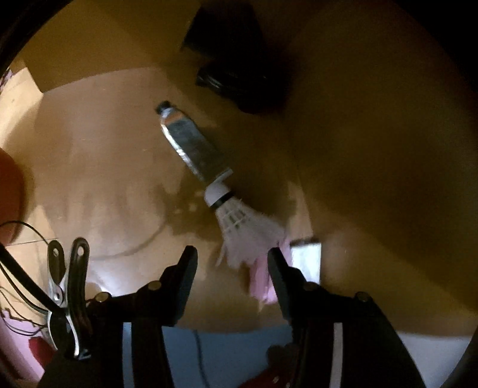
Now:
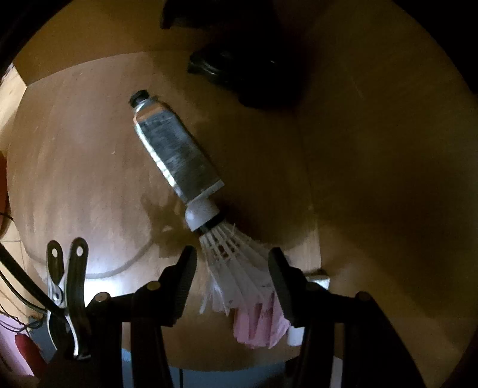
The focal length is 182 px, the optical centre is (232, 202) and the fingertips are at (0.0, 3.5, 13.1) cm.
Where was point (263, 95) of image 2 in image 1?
[256, 102]
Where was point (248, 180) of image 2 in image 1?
[249, 167]
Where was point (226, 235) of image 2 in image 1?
[235, 207]
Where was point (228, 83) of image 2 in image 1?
[229, 94]
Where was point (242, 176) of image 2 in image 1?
[244, 165]
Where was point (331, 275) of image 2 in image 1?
[322, 241]
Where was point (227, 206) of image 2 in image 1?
[235, 186]
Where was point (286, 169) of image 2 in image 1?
[278, 158]
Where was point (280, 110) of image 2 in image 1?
[270, 113]
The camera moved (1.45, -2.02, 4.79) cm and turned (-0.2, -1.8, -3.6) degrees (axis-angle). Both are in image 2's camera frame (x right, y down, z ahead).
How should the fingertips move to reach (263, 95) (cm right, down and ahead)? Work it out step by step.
In image 1: (256, 102)
Lens distortion: too large to triangulate
Estimated depth ≈ 15.8 cm
Right of the camera ≈ 3.2 cm
Down from the camera ≈ -10.7 cm
From the fingertips = (right, down, depth) - fingertips = (3.2, -10.7, 15.8) - (0.0, 3.5, 13.1) = (3.2, -14.2, 2.7) cm
Between the fingers? no
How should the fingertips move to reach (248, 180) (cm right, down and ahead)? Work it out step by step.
In image 1: (249, 167)
Lens distortion: too large to triangulate
Estimated depth ≈ 15.5 cm
Right of the camera = (x - centre x) · depth / focal length = (248 - 232) · 15.5 / 182 = 1.4 cm
Down from the camera = (y - centre y) · depth / focal length = (180 - 202) · 15.5 / 182 = -1.9 cm
From the fingertips = (right, down, depth) - fingertips = (1.4, -1.9, 15.5) - (0.0, 3.5, 13.1) = (1.4, -5.4, 2.4) cm
Between the fingers? no
